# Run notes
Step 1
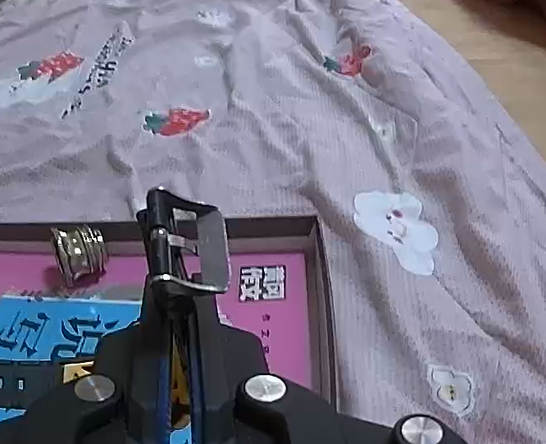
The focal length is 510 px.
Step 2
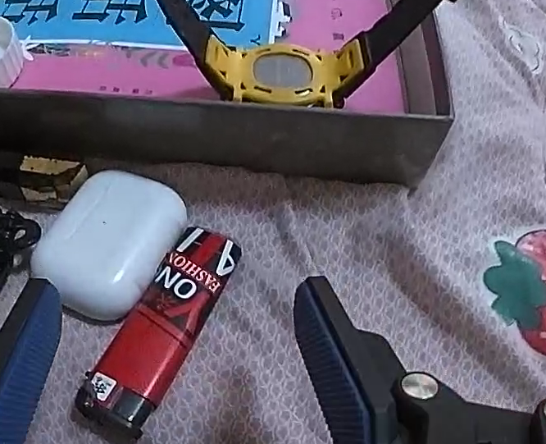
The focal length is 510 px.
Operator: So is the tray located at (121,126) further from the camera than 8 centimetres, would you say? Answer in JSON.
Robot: {"value": true}
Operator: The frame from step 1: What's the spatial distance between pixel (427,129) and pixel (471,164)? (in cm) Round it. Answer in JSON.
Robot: {"value_cm": 7}
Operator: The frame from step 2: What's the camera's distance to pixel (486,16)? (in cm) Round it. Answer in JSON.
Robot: {"value_cm": 25}
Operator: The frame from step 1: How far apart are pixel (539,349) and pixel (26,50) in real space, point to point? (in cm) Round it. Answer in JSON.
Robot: {"value_cm": 81}
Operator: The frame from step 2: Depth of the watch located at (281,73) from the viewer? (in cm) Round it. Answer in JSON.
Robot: {"value_cm": 19}
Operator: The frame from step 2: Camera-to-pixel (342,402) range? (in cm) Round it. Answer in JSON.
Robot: {"value_cm": 9}
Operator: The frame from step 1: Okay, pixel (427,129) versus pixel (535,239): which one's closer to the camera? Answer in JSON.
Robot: {"value": "pixel (535,239)"}
